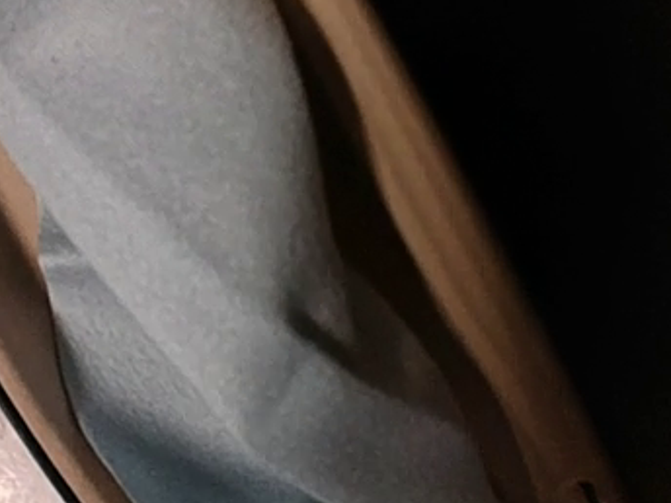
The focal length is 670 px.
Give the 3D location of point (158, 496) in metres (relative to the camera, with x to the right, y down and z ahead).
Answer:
(-0.025, 0.033, 0.086)

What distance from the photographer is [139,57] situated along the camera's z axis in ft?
0.23

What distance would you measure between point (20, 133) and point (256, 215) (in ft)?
0.10

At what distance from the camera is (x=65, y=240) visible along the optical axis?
8.5cm

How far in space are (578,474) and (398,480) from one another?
1.06 inches

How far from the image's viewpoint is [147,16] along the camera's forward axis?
2.73 inches

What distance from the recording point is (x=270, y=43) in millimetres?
71

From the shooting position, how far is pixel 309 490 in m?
0.08

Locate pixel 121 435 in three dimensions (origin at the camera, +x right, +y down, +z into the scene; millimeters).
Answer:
(-29, 25, 86)

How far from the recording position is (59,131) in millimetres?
72

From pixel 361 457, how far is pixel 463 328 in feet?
0.07

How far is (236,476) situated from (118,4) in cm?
5.9

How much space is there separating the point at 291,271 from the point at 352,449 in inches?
0.89

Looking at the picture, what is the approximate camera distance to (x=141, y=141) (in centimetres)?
7.2

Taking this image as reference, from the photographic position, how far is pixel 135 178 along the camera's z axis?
0.07 meters

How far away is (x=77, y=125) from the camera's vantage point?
72 millimetres

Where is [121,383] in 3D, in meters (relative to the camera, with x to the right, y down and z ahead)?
(-0.028, 0.017, 0.085)
